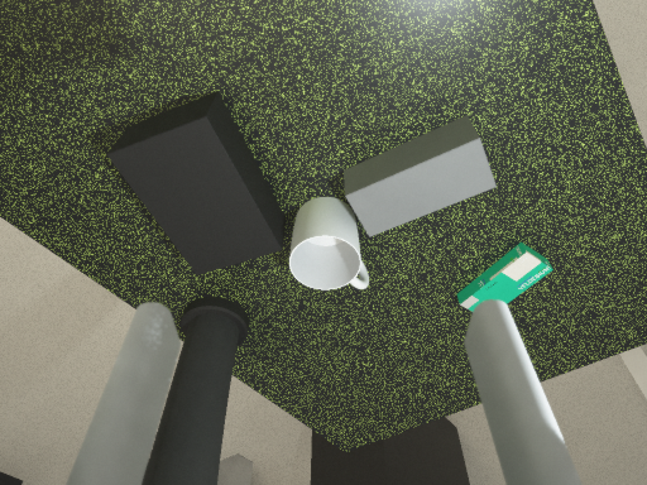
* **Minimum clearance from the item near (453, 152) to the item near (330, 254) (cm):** 1.2cm
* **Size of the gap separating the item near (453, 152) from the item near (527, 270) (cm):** 12.6cm
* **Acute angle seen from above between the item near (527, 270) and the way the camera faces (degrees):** 34°
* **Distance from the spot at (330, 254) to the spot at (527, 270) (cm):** 23.6cm
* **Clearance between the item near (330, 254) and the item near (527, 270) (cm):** 13.8cm
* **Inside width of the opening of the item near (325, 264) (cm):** 7.2cm
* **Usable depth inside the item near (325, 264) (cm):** 7.0cm
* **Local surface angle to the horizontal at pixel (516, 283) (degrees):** 0°
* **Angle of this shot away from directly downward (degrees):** 39°
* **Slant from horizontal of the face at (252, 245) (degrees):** 0°
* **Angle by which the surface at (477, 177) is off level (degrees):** 0°
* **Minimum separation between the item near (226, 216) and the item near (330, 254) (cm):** 0.8cm
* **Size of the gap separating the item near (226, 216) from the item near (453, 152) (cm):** 8.2cm
